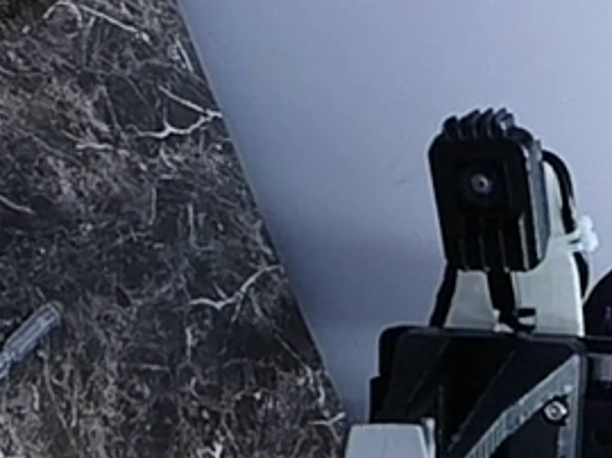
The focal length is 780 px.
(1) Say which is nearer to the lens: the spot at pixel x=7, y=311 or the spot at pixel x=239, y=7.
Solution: The spot at pixel x=7, y=311
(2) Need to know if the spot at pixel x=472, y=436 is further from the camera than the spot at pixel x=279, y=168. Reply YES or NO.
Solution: NO
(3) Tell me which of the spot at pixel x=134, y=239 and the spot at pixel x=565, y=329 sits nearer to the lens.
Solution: The spot at pixel x=565, y=329
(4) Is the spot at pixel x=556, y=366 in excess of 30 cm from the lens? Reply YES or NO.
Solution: NO
